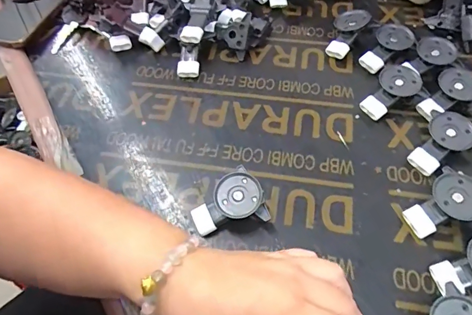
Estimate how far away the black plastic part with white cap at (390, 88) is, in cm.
42.6
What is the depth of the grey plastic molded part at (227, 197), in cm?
35.4
